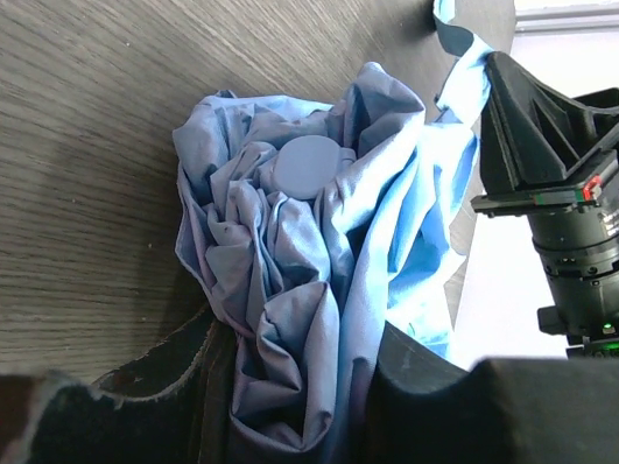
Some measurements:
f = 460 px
**Question:** How far from the camera would you say the spot at (x=60, y=349) is (centimetres)? Number only.
**Answer:** 13.1

**Question:** Ranking the spot at (x=430, y=97) and the cloth at (x=301, y=310) by distance from the camera, which comes out farther?
**Answer:** spot at (x=430, y=97)

**Question:** How far is the spot at (x=0, y=410) from where the picture was taken (centimetres)? Number only.
**Answer:** 3.1

**Question:** Work out how far the spot at (x=294, y=168) is from the camera's viewpoint. Use centimetres. Number only.
**Answer:** 10.7

**Question:** Give the depth of the spot at (x=368, y=32) relative to the camera. Use centimetres. Number only.
**Answer:** 27.4

